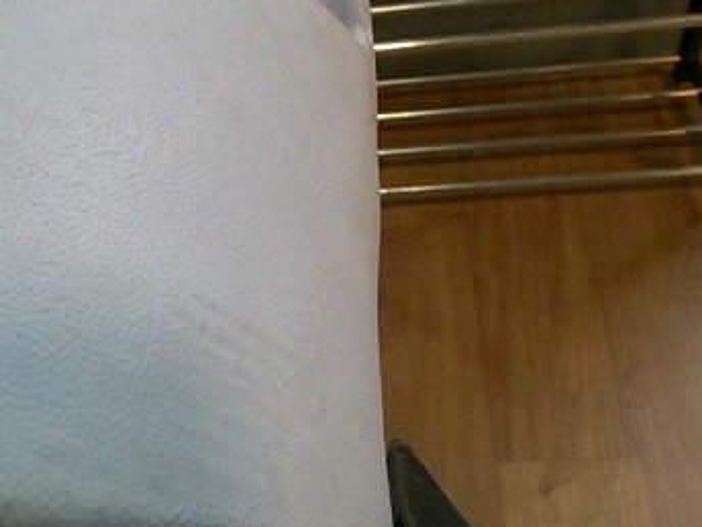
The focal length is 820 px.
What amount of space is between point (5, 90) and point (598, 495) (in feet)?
1.94

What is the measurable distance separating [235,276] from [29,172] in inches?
0.72

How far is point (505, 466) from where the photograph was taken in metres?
0.61

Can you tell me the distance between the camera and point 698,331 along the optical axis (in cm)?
67.1

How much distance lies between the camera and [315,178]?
0.08 m

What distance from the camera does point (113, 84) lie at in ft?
0.23

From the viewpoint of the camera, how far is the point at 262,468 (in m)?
0.06

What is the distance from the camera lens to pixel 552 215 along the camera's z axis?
30.14 inches

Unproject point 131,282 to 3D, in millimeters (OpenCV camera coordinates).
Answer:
(-17, 1, 60)

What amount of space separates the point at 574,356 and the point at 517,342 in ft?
0.15

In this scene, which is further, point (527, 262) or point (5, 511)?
point (527, 262)

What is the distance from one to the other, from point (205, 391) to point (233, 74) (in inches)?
1.30

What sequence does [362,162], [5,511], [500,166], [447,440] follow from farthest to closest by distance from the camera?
1. [500,166]
2. [447,440]
3. [362,162]
4. [5,511]

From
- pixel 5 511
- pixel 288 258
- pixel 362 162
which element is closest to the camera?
pixel 5 511

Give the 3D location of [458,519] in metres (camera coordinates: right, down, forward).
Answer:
(0.010, 0.024, 0.077)

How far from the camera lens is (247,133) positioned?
3.03 inches

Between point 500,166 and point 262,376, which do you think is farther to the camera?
point 500,166

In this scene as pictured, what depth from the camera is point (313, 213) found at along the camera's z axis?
0.08 m

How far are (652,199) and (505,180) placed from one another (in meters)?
0.13

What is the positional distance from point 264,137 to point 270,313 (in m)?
0.02

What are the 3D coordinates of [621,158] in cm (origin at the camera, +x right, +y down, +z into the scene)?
(25.9, -10.1, 80.3)

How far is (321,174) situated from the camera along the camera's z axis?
0.282 feet

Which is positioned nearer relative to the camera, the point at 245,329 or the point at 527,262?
the point at 245,329
